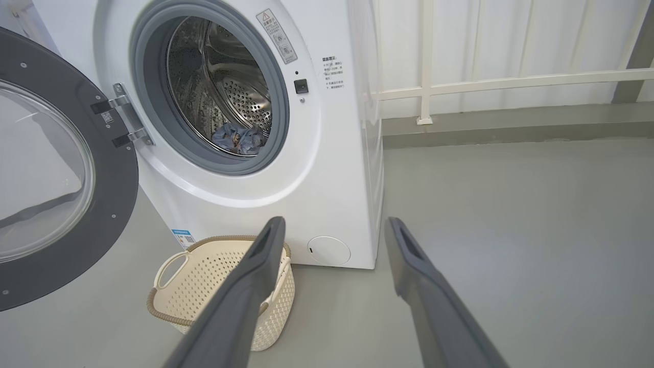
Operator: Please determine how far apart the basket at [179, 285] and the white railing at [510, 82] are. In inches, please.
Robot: 54.4 inches.
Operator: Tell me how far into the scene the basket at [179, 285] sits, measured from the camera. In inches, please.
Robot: 22.1 inches.
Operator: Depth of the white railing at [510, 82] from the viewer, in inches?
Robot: 40.9 inches.
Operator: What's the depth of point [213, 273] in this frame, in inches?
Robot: 25.2 inches.
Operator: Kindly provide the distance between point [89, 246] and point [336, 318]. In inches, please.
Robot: 19.8 inches.
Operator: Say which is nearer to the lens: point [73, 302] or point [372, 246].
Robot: Point [372, 246].
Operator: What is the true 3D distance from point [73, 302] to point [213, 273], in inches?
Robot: 18.3 inches.
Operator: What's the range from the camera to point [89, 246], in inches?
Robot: 17.9 inches.
